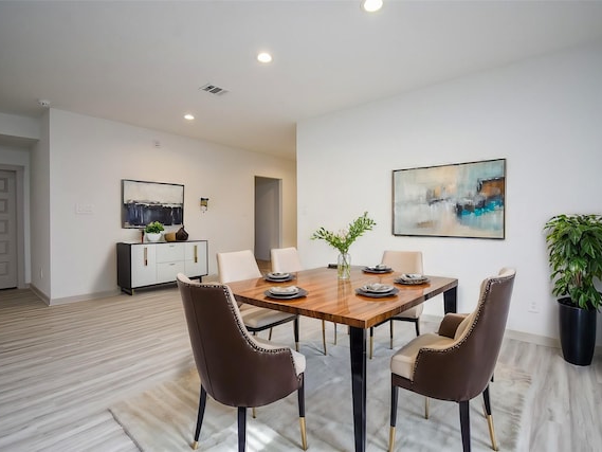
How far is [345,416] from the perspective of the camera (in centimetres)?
194

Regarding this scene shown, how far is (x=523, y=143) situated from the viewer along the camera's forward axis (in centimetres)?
310

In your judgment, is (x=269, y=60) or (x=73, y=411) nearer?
(x=73, y=411)

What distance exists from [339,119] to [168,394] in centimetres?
380

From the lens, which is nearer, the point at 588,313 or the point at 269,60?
the point at 588,313

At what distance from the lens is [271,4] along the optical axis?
2.31m

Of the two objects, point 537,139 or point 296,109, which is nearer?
point 537,139

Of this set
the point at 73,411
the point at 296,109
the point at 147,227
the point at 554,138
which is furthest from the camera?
the point at 147,227

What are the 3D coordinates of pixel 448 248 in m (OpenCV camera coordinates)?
(1.64, 0.25, 3.60)

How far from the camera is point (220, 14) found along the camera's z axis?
243cm

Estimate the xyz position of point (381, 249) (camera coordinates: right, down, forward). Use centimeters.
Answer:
(103, 30, 415)

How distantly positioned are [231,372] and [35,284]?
5778 mm

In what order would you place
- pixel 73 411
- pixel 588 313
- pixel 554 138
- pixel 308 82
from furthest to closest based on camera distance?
pixel 308 82
pixel 554 138
pixel 588 313
pixel 73 411

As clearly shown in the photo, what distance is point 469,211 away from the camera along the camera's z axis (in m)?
3.43

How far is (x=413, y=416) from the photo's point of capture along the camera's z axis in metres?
1.93

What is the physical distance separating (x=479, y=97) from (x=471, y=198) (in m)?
1.05

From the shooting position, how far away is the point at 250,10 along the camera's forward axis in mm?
2373

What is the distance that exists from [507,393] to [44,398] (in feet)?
10.1

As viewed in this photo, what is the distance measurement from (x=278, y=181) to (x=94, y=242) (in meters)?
4.27

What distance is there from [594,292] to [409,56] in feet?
8.24

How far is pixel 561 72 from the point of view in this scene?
2914 millimetres

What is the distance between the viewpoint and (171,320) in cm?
388

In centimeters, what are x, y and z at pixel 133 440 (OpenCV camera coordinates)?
(-89, 114, 176)
